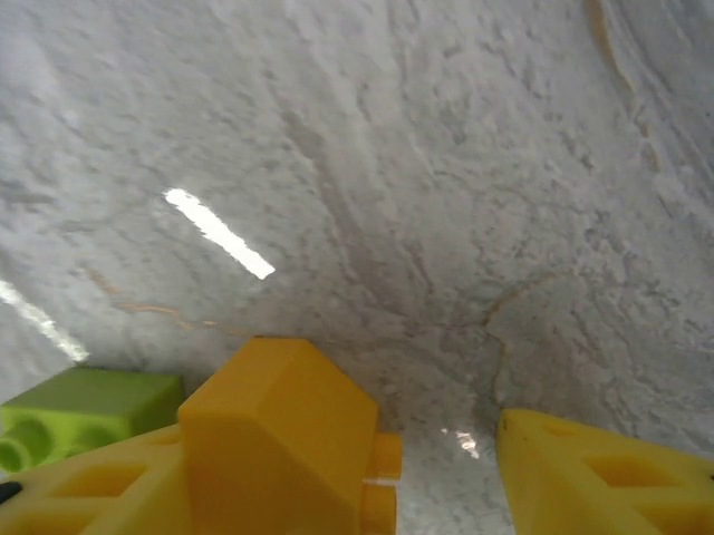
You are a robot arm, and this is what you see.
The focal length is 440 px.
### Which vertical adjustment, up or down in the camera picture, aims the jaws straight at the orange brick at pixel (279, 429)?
Up

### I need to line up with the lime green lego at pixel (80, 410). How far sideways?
0.06 m left

